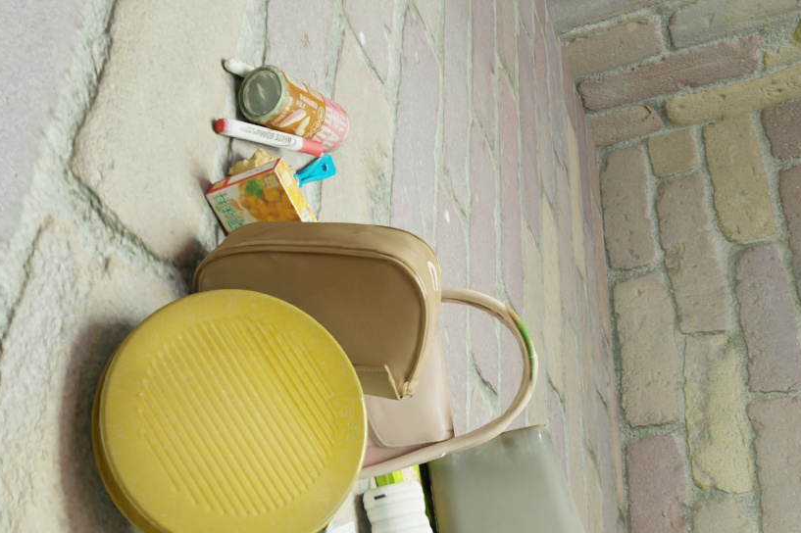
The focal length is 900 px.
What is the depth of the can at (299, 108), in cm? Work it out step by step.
Edge pixels: (240, 84), (348, 128)
Real size ≈ 12.2 cm
Size in the image = sqrt((348 - 240)^2 + (128 - 84)^2) = 117 px
Depth = focal length * real size / size in the image = 900 * 12.2 / 117 = 93.8 cm
